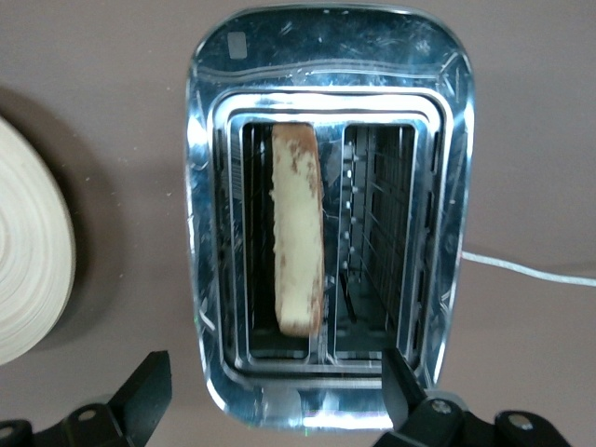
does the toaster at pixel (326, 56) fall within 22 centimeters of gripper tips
Yes
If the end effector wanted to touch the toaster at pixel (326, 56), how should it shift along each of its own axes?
Right: 0.9 inches; up: 5.5 inches; forward: 1.1 inches
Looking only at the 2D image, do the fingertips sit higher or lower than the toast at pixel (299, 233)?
Lower
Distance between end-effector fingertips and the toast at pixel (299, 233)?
2.2 inches
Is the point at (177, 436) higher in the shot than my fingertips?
No
